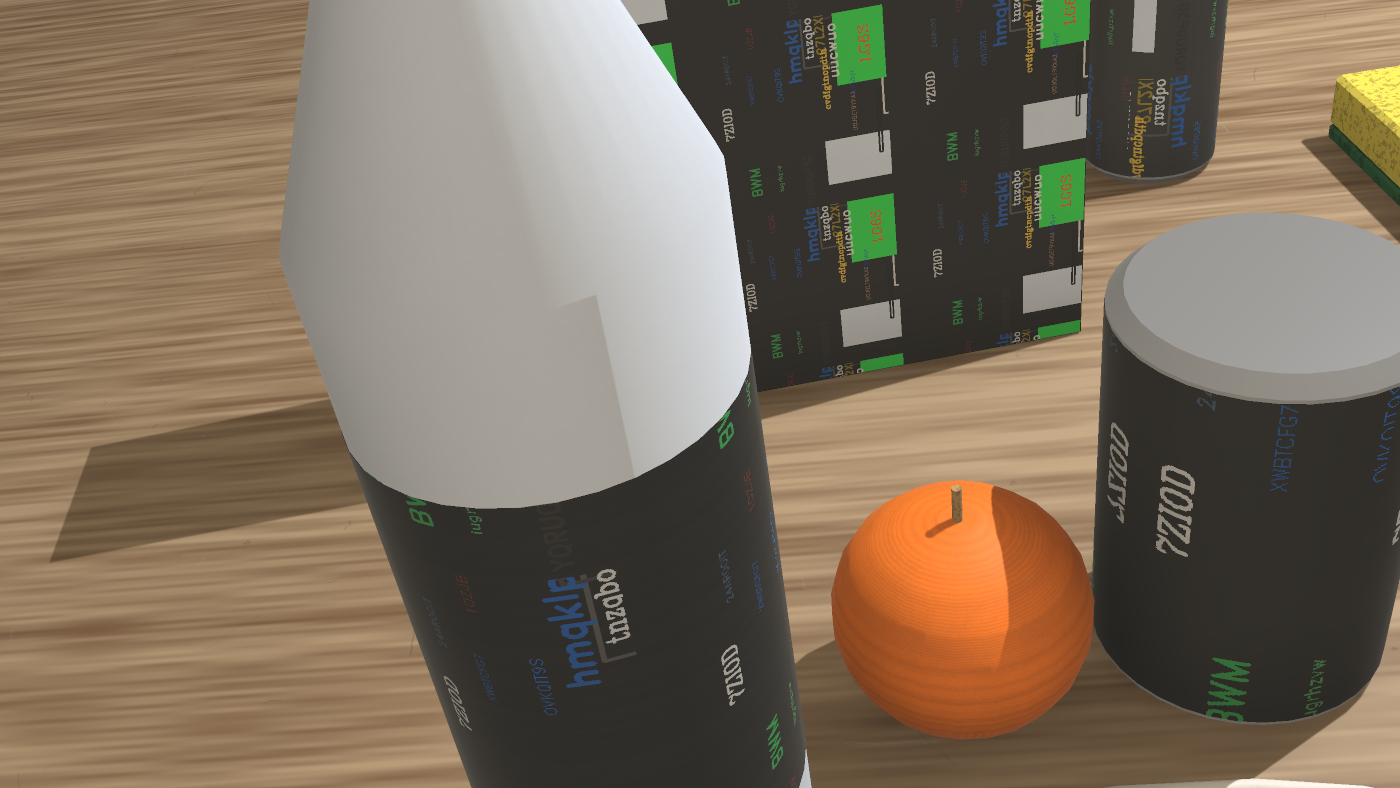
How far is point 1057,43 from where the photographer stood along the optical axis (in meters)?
0.433

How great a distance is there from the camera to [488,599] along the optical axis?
0.796ft

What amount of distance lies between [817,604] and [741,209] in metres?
0.130

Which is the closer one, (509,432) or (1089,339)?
(509,432)

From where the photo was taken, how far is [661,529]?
0.239 meters

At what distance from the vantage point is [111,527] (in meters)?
0.484

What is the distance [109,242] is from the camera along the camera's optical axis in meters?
0.658

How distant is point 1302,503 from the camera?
0.307 m

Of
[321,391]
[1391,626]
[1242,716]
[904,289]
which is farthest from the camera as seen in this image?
[321,391]

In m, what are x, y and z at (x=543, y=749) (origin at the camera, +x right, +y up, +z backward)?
(-0.030, -0.067, -0.266)

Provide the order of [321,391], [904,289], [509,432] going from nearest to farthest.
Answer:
[509,432], [904,289], [321,391]

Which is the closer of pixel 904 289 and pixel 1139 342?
pixel 1139 342

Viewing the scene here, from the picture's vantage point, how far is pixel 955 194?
45.9cm

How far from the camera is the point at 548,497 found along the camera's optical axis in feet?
0.745

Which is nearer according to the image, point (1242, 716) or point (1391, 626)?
point (1242, 716)

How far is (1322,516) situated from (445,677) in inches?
7.54

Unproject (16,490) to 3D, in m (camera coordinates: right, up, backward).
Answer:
(-0.248, -0.035, -0.509)

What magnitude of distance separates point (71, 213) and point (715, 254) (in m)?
0.561

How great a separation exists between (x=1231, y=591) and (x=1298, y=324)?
0.214 feet

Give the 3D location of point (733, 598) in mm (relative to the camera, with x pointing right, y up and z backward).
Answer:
(6, -38, -260)

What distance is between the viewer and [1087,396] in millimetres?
469

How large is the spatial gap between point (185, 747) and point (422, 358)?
0.781ft

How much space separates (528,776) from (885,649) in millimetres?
101
